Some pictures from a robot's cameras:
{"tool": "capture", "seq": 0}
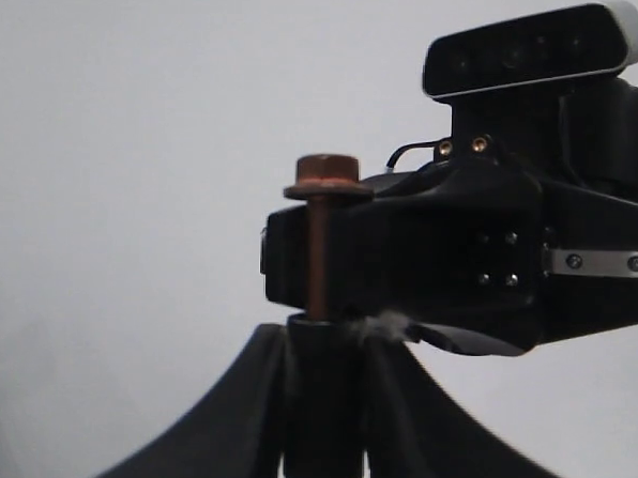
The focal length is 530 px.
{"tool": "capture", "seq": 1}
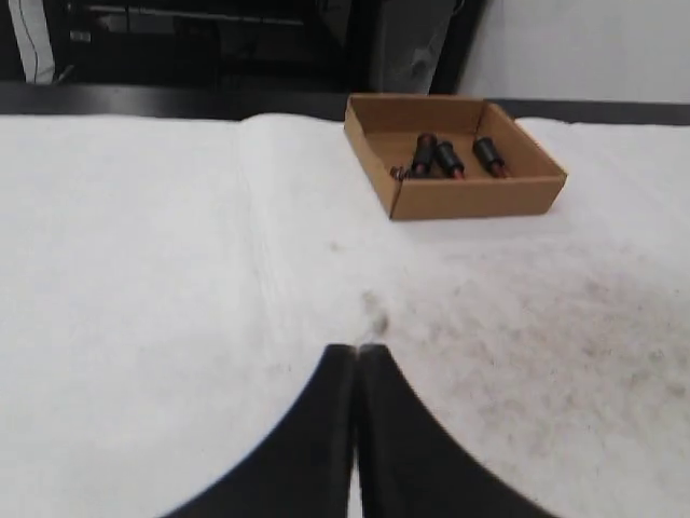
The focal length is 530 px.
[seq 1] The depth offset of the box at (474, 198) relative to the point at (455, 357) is 105mm.
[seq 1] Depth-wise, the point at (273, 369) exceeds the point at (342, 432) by 218mm.
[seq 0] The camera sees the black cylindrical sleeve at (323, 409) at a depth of 104mm.
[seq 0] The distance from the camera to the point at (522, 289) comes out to 157mm.
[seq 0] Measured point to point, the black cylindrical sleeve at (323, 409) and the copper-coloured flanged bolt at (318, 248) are 32mm apart.
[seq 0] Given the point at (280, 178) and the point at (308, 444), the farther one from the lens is the point at (280, 178).
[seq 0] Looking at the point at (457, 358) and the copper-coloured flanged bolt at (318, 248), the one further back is the point at (457, 358).
